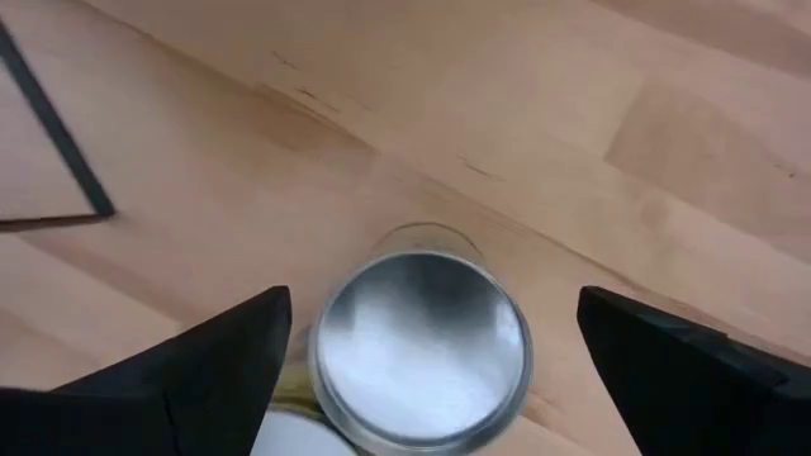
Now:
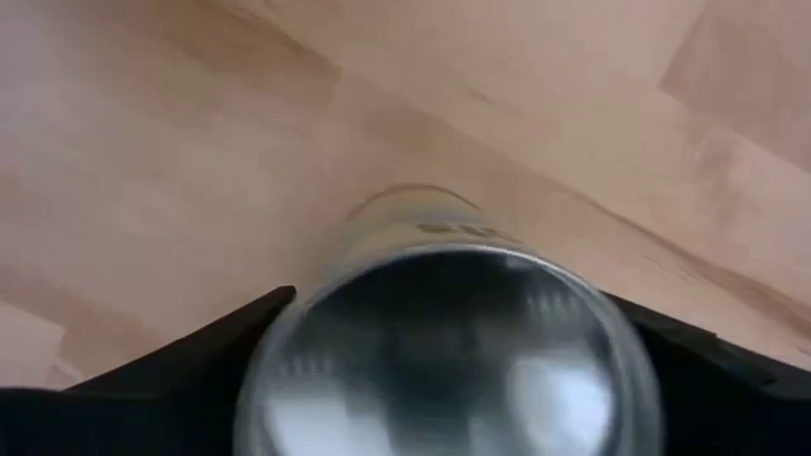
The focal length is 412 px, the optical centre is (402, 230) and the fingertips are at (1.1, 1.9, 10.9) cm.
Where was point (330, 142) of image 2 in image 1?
[366, 197]
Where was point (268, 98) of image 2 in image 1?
[323, 165]
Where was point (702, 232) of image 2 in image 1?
[642, 265]
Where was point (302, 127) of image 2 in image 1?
[347, 186]
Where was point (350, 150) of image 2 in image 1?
[380, 202]
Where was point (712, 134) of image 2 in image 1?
[646, 193]
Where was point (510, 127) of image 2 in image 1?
[494, 187]
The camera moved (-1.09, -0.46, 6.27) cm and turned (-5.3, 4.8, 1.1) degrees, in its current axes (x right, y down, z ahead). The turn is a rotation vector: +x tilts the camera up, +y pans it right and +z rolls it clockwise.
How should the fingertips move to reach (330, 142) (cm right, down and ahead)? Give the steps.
Same point in image 1: (366, 197)
Lens distortion: small
With the camera's turn undone = (366, 197) rotated by (5.3, -4.8, -1.1) degrees = (329, 159)
Shift in y = 159 − 142 = 17 px
Pixels from centre = 159 − 230 = -71 px
Depth = (focal length × move down − pixels from centre × move ahead) / shift = (412 × (-0.46) − (-71) × 6.27) / 17 = (-189.52 − (-445.17)) / 17 = 255.65 / 17 = 15.0 cm
Right of the camera = (x − centre x) × depth / focal length = (330 − 402) × 15.0 / 412 = -2.6 cm
Down from the camera = (y − centre y) × depth / focal length = (142 − 230) × 15.0 / 412 = -3.2 cm
From the fingertips = (right, down, depth) − fingertips = (-2.6, -3.2, 15.0) − (1.1, 1.9, 10.9) = (-3.7, -5.1, 4.1) cm
Between the fingers? no
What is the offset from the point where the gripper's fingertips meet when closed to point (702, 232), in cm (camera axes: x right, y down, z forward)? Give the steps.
Same point in image 1: (642, 265)
Lens distortion: small
With the camera's turn undone = (642, 265) rotated by (5.3, -4.8, -1.1) degrees = (597, 222)
Shift in x = 597 − 702 = -105 px
Pixels from centre = 597 − 402 = 195 px
Depth = (focal length × move right − pixels from centre × move ahead) / shift = (412 × (-1.09) − 195 × 6.27) / (-105) = (-449.08 − 1222.65) / (-105) = -1671.73 / (-105) = 15.9 cm
Right of the camera = (x − centre x) × depth / focal length = (702 − 402) × 15.9 / 412 = 11.6 cm
Down from the camera = (y − centre y) × depth / focal length = (232 − 230) × 15.9 / 412 = 0.1 cm
From the fingertips = (right, down, depth) − fingertips = (11.6, 0.1, 15.9) − (1.1, 1.9, 10.9) = (10.5, -1.8, 5.0) cm
Between the fingers? no
